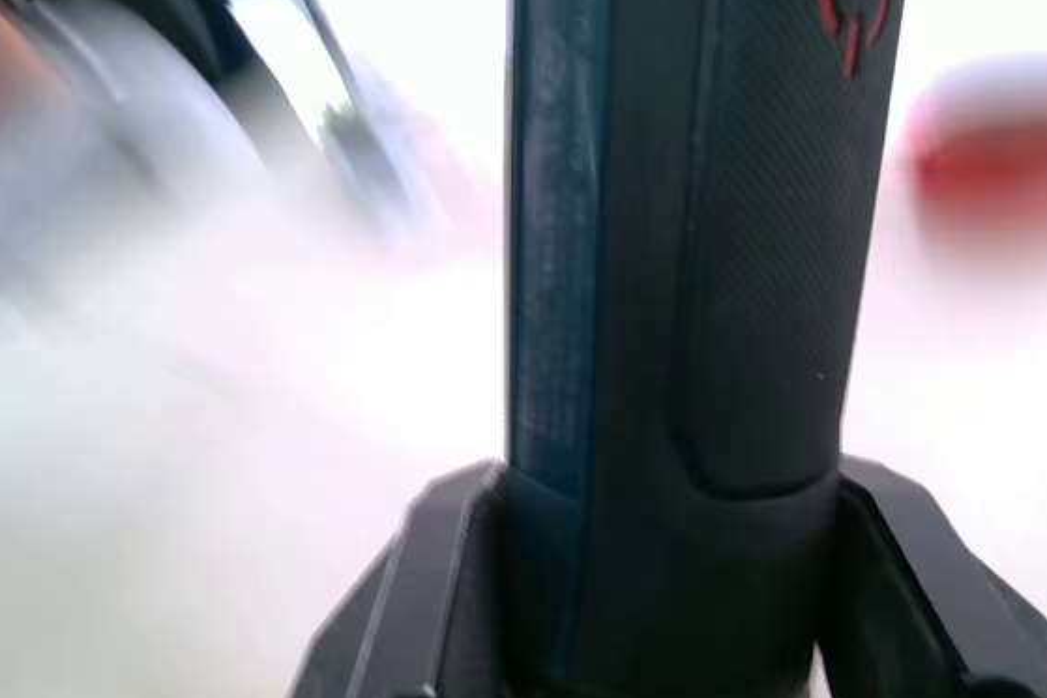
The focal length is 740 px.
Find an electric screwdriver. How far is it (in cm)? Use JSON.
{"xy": [697, 130], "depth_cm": 5.9}
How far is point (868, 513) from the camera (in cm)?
7.5
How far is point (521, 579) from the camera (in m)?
0.078
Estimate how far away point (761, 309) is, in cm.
6.3
